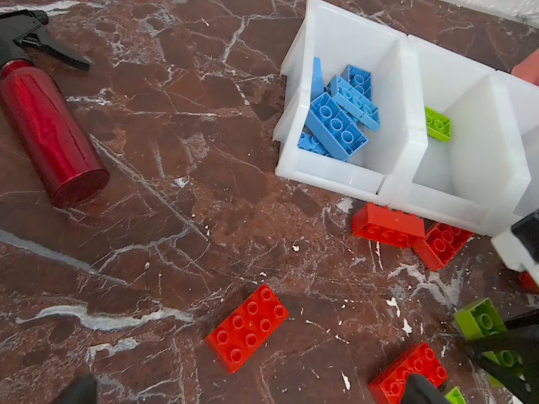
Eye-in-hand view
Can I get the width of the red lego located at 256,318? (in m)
I'd put it at 0.034 meters.

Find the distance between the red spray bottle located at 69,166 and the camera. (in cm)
Looks like 28.9 centimeters.

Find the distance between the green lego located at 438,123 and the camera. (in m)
It's 0.484 meters away.

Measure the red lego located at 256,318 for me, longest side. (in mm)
Probably 64 millimeters.

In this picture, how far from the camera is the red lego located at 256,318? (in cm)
Depth: 30.9 centimeters.

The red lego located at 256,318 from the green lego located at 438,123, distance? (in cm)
Somewhere around 33.7 centimeters.

